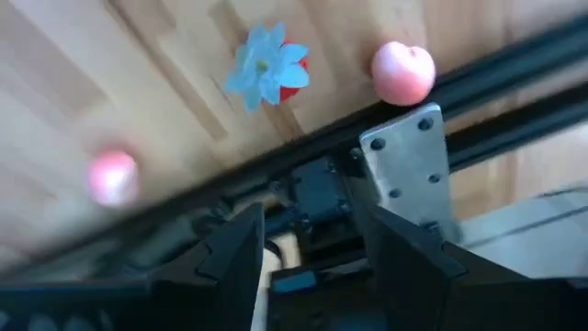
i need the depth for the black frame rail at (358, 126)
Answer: Approximately 18.9 cm
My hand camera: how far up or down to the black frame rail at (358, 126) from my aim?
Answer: Up by 1.3 cm
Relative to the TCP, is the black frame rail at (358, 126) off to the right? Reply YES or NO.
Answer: YES
